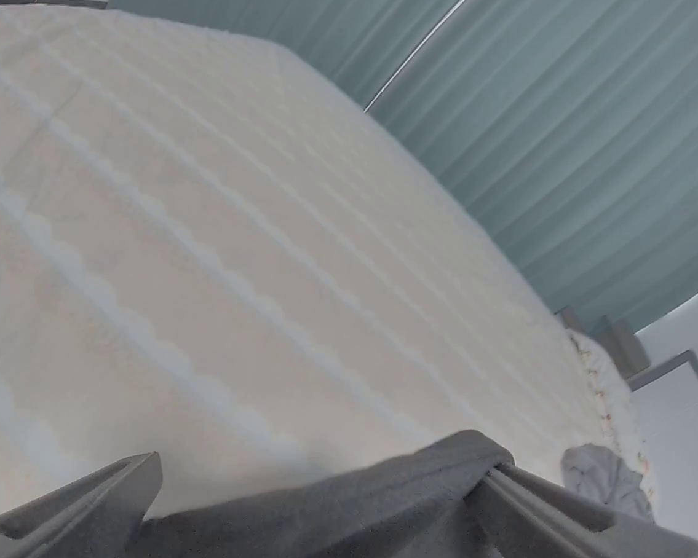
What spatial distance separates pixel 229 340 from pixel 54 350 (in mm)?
99

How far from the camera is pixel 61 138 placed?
0.17 metres

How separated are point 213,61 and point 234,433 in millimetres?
582

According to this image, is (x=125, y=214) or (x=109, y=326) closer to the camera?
(x=109, y=326)

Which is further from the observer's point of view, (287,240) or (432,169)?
(432,169)

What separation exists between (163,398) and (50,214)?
13.4 cm

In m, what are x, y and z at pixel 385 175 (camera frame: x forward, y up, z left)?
(0.626, 0.206, -0.074)

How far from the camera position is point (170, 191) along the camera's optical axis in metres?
0.22

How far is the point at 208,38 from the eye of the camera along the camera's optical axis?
54.1 centimetres

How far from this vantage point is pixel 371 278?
34.2cm

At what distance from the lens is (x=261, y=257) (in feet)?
0.81

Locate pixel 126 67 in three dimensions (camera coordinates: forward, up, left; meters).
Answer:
(0.286, 0.260, 0.253)

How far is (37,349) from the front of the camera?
104 millimetres

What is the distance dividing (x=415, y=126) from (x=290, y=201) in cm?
112.0

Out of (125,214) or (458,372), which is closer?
(125,214)

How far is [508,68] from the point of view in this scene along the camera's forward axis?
1043 mm

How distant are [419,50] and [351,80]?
298mm

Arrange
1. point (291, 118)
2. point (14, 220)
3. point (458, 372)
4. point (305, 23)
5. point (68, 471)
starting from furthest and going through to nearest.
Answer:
1. point (305, 23)
2. point (291, 118)
3. point (458, 372)
4. point (14, 220)
5. point (68, 471)

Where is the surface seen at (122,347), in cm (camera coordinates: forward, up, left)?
(13.6, -3.4, 11.5)

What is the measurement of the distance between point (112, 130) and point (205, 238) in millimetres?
137

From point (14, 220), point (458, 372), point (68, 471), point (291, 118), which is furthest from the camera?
point (291, 118)

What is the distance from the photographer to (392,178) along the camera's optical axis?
651 millimetres

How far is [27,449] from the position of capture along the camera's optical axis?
8.0 cm
